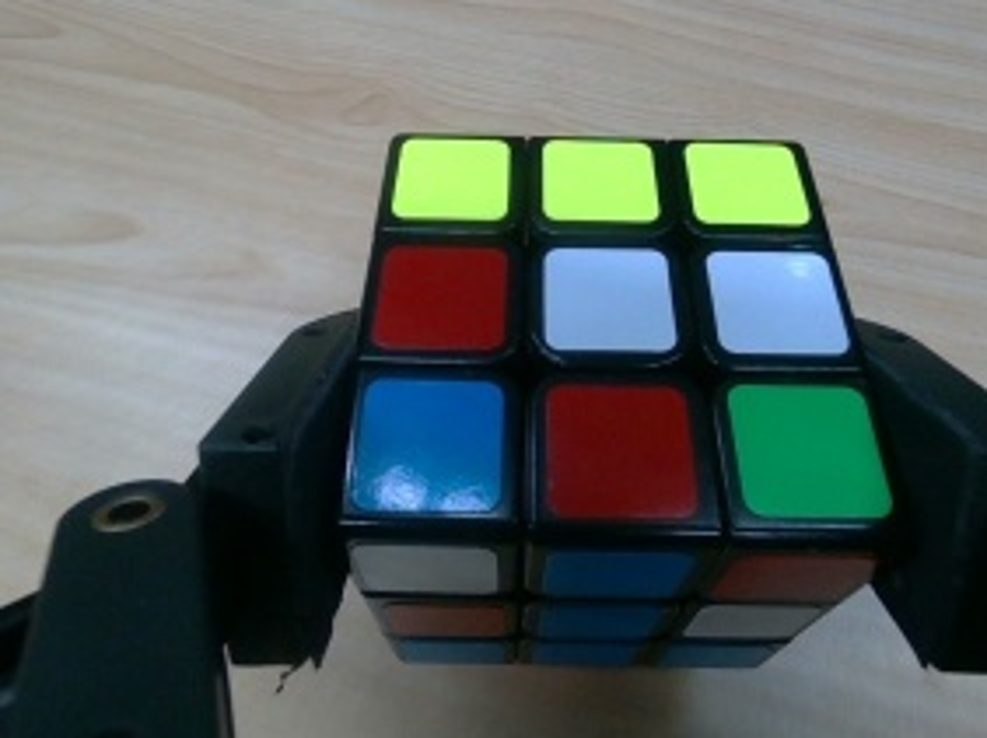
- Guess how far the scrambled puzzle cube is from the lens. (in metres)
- The scrambled puzzle cube is at a depth of 0.071 m.
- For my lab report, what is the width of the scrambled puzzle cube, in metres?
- Measured across, the scrambled puzzle cube comes to 0.052 m.
